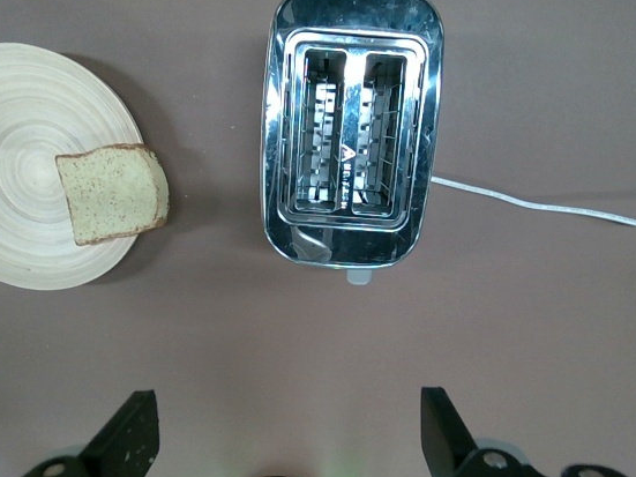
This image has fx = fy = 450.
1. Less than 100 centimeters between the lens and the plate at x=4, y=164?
Yes
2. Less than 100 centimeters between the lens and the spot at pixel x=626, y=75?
Yes
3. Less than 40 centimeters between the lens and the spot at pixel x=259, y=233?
No
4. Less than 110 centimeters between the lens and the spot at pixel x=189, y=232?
Yes
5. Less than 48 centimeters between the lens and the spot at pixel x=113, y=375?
No
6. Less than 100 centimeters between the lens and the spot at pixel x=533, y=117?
Yes
